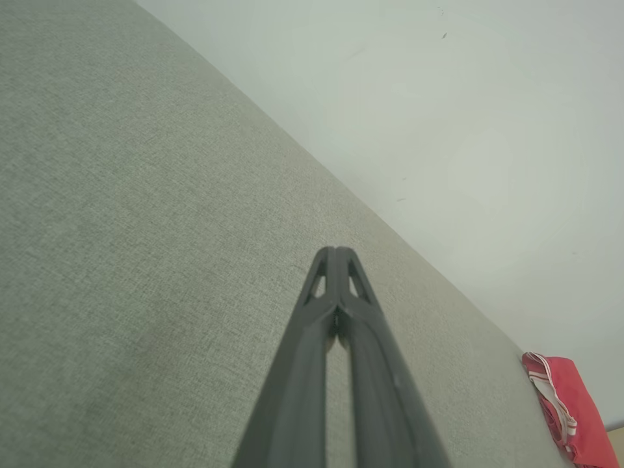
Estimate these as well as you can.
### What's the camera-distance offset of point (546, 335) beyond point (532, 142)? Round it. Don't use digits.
twenty-nine centimetres

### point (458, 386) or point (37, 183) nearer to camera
point (37, 183)

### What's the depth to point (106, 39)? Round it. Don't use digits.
twenty-nine centimetres

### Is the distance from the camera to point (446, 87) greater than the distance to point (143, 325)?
yes

